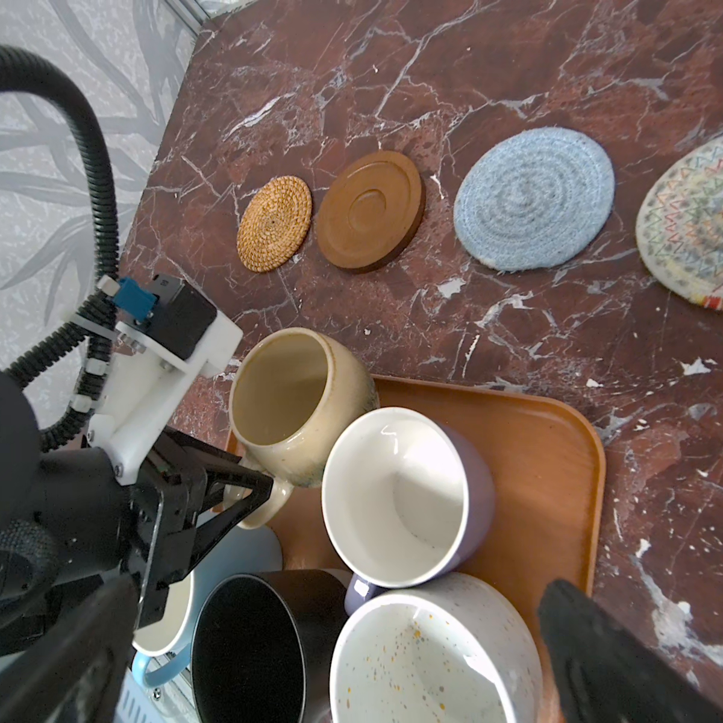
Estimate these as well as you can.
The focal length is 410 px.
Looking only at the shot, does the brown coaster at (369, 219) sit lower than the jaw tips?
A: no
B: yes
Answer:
A
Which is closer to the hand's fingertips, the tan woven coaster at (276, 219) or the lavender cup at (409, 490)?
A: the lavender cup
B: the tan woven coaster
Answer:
A
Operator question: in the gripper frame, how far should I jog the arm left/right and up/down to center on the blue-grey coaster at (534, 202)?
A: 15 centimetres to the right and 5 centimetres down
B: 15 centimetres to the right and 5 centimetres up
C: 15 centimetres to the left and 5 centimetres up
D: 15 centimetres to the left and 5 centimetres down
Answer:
B
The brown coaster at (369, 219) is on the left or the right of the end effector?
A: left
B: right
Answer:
B
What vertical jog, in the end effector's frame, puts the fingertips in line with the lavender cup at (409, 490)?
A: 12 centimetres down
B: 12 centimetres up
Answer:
A
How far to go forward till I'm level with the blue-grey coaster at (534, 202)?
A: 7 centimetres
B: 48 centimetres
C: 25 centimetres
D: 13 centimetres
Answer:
C
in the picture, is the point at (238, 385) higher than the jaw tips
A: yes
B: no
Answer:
A
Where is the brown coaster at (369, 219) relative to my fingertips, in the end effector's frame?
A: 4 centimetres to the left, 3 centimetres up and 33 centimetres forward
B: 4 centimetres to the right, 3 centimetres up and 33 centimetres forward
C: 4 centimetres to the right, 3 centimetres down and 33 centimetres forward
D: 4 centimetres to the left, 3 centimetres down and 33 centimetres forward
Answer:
B
